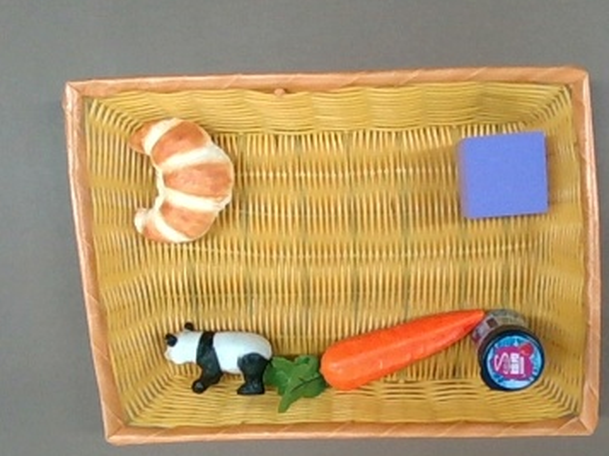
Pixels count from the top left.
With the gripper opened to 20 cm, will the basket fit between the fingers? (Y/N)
N.
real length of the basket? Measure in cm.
About 39.7 cm.
